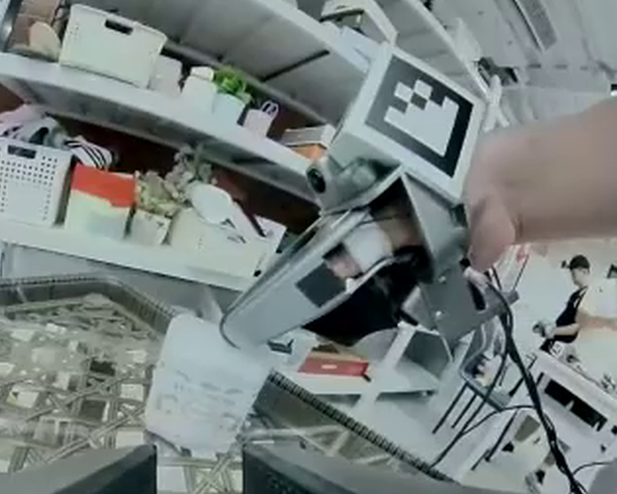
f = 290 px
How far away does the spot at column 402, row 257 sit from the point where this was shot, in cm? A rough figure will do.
16 cm
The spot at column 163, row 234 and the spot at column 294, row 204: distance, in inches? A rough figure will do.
38 in
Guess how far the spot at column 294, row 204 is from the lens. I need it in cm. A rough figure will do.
175 cm
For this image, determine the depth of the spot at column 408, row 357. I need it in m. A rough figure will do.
2.54 m
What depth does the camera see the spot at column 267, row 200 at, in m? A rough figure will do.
1.64 m
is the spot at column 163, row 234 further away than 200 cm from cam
Nope
